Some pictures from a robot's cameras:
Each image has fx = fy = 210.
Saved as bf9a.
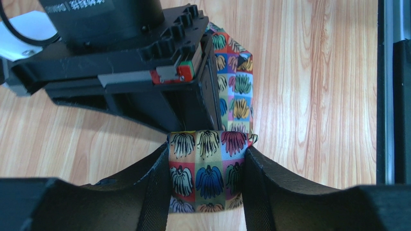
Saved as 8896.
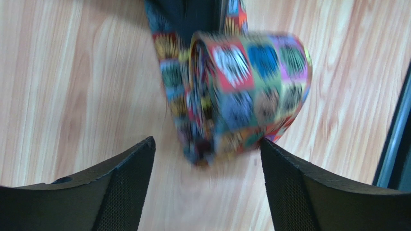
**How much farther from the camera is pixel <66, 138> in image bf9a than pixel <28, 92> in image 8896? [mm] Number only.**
31

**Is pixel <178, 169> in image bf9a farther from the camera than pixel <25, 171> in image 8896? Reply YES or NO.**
NO

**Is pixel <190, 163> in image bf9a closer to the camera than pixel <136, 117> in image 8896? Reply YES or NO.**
YES

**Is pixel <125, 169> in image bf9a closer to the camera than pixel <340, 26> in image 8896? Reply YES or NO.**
YES

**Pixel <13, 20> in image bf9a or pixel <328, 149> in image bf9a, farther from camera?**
pixel <328, 149> in image bf9a

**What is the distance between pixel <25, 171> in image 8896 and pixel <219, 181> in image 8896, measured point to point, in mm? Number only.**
149

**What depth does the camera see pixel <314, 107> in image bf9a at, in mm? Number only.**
200

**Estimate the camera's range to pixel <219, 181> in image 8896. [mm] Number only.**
175

